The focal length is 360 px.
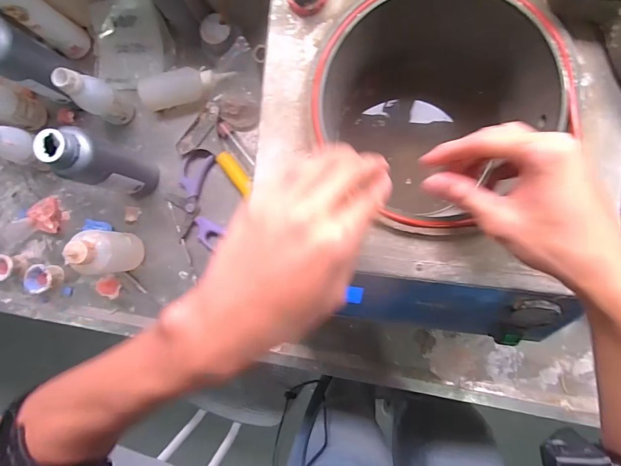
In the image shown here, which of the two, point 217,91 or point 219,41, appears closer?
point 219,41

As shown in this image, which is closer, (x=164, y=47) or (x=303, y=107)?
(x=303, y=107)

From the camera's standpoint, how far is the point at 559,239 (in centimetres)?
21.5

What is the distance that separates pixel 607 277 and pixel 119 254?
54.9cm

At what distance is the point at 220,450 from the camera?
0.81 metres

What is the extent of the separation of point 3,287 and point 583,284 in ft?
2.69

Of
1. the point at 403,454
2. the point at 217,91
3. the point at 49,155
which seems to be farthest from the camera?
the point at 403,454

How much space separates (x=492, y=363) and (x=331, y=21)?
1.649 ft

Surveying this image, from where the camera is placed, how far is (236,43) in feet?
1.71

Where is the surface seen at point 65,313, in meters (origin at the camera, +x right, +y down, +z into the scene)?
(-0.431, 0.142, 0.635)

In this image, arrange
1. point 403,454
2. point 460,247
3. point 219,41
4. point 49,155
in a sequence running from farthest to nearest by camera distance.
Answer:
point 403,454 → point 219,41 → point 49,155 → point 460,247

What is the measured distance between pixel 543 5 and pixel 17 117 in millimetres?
754

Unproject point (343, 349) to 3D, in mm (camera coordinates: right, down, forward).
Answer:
(51, 181, 560)

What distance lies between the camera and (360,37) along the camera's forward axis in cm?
40.3

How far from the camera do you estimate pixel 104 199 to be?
618mm

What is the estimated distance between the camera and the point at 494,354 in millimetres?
533

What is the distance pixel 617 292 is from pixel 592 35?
0.753 feet

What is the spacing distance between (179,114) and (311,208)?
1.749 ft

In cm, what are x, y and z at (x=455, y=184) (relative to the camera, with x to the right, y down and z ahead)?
(10.5, -3.5, 26.3)

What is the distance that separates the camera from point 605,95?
0.992 ft

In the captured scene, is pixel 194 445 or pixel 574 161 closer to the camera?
pixel 574 161

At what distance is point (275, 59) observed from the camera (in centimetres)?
33.4

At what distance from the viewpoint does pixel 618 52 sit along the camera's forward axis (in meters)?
0.29
